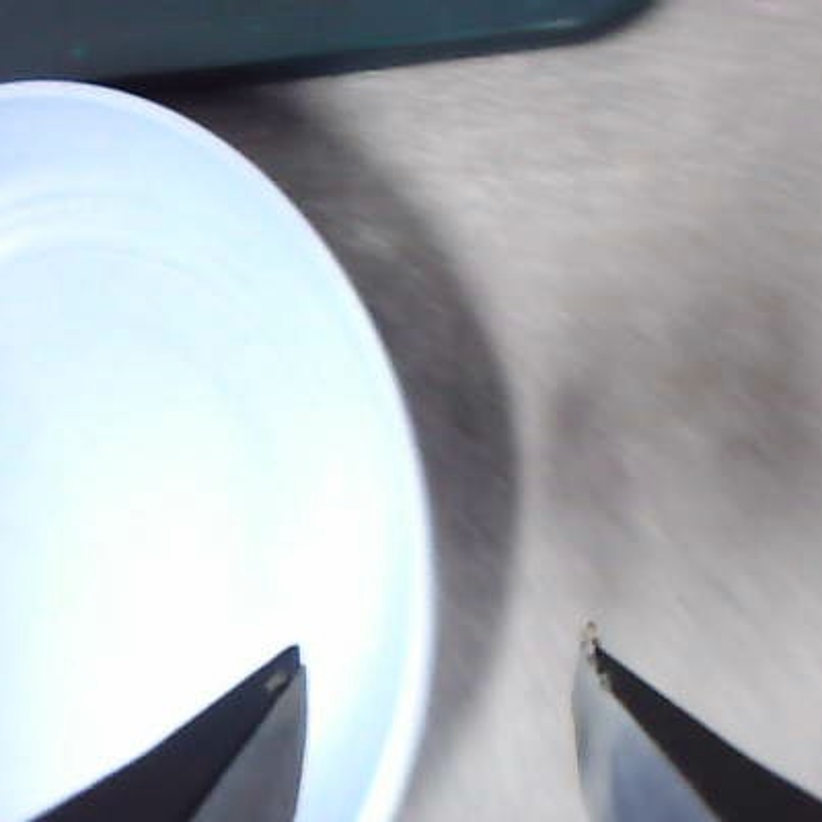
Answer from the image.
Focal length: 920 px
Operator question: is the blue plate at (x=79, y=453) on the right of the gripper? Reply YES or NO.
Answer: NO
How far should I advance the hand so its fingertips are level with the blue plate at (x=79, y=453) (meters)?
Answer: The blue plate at (x=79, y=453): 0.103 meters.
